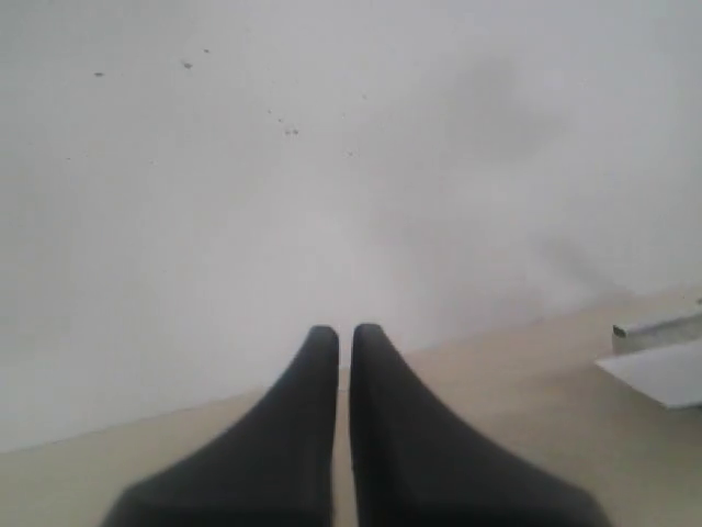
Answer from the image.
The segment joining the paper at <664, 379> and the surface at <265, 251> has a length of 43 cm.
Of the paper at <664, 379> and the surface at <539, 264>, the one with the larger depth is the surface at <539, 264>.
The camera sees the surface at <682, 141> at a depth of 73 cm.
